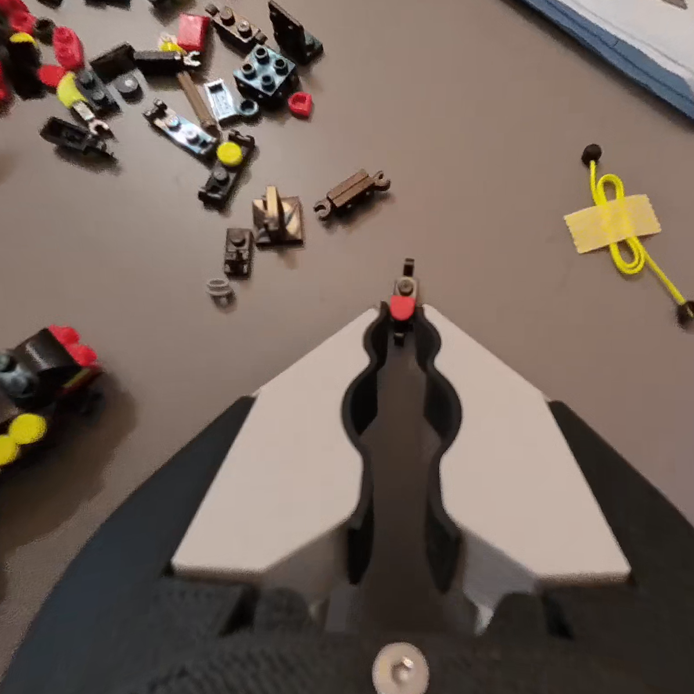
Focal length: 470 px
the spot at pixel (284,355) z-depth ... 15.9 centimeters
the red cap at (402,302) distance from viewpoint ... 15.2 centimeters
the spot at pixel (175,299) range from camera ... 16.5 centimeters
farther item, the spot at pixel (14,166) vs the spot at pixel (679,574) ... the spot at pixel (14,166)
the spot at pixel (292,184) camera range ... 17.2 centimeters
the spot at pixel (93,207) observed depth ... 17.3 centimeters
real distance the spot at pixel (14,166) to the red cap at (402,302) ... 14.3 centimeters
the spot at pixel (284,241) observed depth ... 16.5 centimeters
